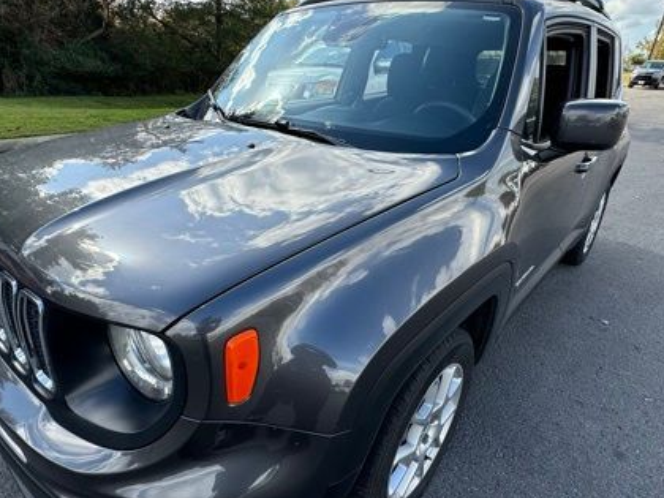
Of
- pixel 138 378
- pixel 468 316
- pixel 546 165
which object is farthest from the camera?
pixel 546 165

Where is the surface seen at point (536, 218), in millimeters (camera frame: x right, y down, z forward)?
(935, -134, 2442)

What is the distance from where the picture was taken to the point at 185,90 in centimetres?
2396

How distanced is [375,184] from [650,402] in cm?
208

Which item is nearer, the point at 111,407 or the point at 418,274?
the point at 111,407

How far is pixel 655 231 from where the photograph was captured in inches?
214

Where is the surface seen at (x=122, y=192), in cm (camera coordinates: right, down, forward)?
(-64, -17, 167)

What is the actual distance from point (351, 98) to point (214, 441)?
5.97 feet

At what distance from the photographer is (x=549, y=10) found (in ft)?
8.32

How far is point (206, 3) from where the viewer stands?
23365mm

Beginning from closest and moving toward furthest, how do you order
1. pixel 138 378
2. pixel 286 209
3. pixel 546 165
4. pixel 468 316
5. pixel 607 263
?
pixel 138 378, pixel 286 209, pixel 468 316, pixel 546 165, pixel 607 263

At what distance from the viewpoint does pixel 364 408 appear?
140 centimetres

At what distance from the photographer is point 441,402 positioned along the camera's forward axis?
1.99 meters

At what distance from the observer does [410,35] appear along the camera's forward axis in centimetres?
261

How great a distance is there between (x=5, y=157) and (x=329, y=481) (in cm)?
180

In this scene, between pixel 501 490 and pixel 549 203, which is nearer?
pixel 501 490

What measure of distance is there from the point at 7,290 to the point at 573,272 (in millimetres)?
4064

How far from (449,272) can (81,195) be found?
116cm

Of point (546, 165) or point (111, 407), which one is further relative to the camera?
point (546, 165)

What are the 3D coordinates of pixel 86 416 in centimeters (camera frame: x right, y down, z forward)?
(-60, 41, 131)

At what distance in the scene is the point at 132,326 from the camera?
1168 millimetres

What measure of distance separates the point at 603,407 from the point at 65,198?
2.61 metres

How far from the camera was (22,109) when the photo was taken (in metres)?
12.9
